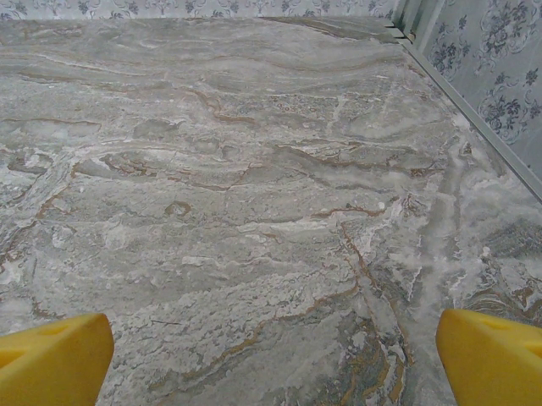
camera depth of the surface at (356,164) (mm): 227
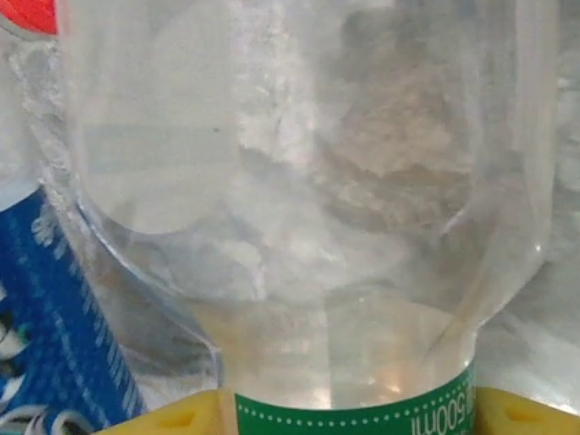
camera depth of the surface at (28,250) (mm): 107
